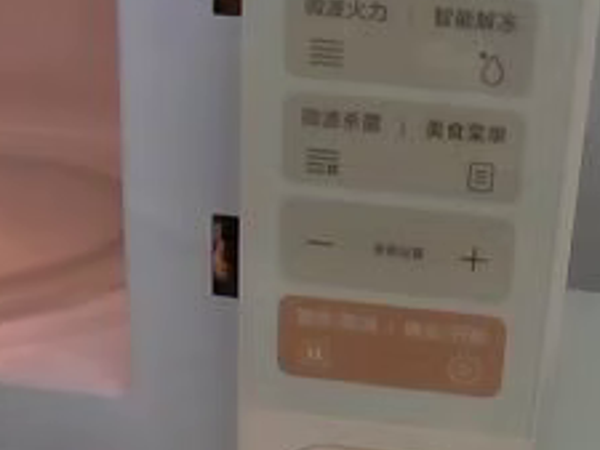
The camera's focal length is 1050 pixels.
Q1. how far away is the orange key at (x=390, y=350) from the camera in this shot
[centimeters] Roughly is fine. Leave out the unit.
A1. 27

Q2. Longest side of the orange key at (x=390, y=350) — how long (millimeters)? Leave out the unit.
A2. 58

